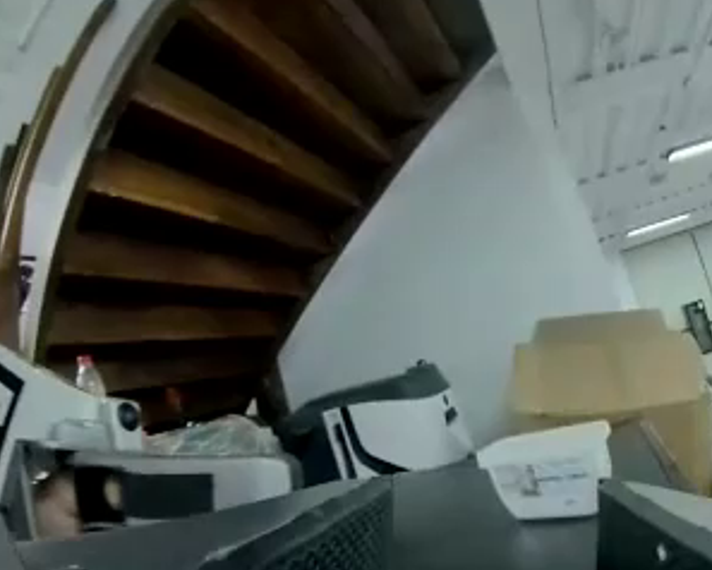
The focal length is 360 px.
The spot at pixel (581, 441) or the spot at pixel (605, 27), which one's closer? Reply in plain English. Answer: Should be the spot at pixel (581, 441).
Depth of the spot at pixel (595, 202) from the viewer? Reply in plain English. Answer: The camera is 12.8 feet from the spot at pixel (595, 202).
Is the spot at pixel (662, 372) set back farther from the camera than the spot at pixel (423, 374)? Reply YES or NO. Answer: NO
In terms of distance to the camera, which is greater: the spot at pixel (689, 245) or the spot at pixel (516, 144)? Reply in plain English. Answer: I'd go with the spot at pixel (689, 245).
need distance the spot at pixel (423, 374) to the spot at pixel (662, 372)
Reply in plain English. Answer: ~2.9 feet
